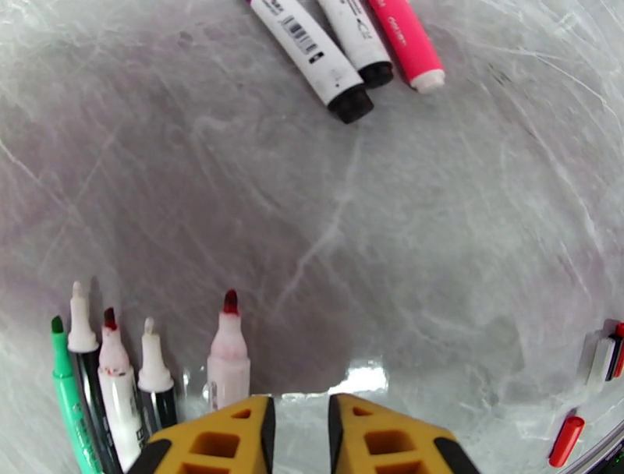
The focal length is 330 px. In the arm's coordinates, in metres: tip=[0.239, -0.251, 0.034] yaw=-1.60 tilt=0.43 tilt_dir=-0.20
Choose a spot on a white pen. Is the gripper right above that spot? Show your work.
White pen: at (228, 361)
Where the gripper would land: (304, 367)
Error right in the image ≈ -0.027 m
Error up in the image ≈ 0.007 m
Image right, in the arm's axes = (cos(yaw), sin(yaw)) = (cos(-1.60), sin(-1.60)) = (-0.029, -1.000)
Image up, in the arm's axes = (-sin(yaw), cos(yaw)) = (1.000, -0.029)
Move = error right × image right + error up × image up = -0.027 × (-0.029, -1.000) + 0.007 × (1.000, -0.029) = (0.008, 0.027) m
Target = tip + move = (0.239, -0.251) + (0.008, 0.027) = (0.247, -0.224) m
Distance to move = √(0.008² + 0.027²) = 0.028 m
Lined up (within 0.02 m)? 0.028 ≥ 0.02, so no
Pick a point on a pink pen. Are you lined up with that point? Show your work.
Pink pen: at (421, 63)
Where the gripper would land: (304, 367)
Error right in the image ≈ 0.043 m
Error up in the image ≈ 0.116 m
Image right, in the arm's axes = (cos(yaw), sin(yaw)) = (cos(-1.60), sin(-1.60)) = (-0.029, -1.000)
Image up, in the arm's axes = (-sin(yaw), cos(yaw)) = (1.000, -0.029)
Move = error right × image right + error up × image up = 0.043 × (-0.029, -1.000) + 0.116 × (1.000, -0.029) = (0.115, -0.046) m
Target = tip + move = (0.239, -0.251) + (0.115, -0.046) = (0.354, -0.297) m
Distance to move = √(0.115² + (-0.046)²) = 0.124 m
Lined up (within 0.02 m)? 0.124 ≥ 0.02, so no
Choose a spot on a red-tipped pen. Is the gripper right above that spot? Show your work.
Red-tipped pen: at (230, 303)
Where the gripper would land: (304, 367)
Error right in the image ≈ -0.026 m
Error up in the image ≈ 0.027 m
Image right, in the arm's axes = (cos(yaw), sin(yaw)) = (cos(-1.60), sin(-1.60)) = (-0.029, -1.000)
Image up, in the arm's axes = (-sin(yaw), cos(yaw)) = (1.000, -0.029)
Move = error right × image right + error up × image up = -0.026 × (-0.029, -1.000) + 0.027 × (1.000, -0.029) = (0.028, 0.025) m
Target = tip + move = (0.239, -0.251) + (0.028, 0.025) = (0.267, -0.226) m
Distance to move = √(0.028² + 0.025²) = 0.038 m
Lined up (within 0.02 m)? 0.038 ≥ 0.02, so no
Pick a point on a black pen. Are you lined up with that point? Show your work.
Black pen: at (157, 389)
Where the gripper would land: (304, 367)
Error right in the image ≈ -0.055 m
Error up in the image ≈ -0.006 m
Image right, in the arm's axes = (cos(yaw), sin(yaw)) = (cos(-1.60), sin(-1.60)) = (-0.029, -1.000)
Image up, in the arm's axes = (-sin(yaw), cos(yaw)) = (1.000, -0.029)
Move = error right × image right + error up × image up = -0.055 × (-0.029, -1.000) + (-0.006) × (1.000, -0.029) = (-0.004, 0.055) m
Target = tip + move = (0.239, -0.251) + (-0.004, 0.055) = (0.235, -0.196) m
Distance to move = √((-0.004)² + 0.055²) = 0.055 m
Lined up (within 0.02 m)? 0.055 ≥ 0.02, so no
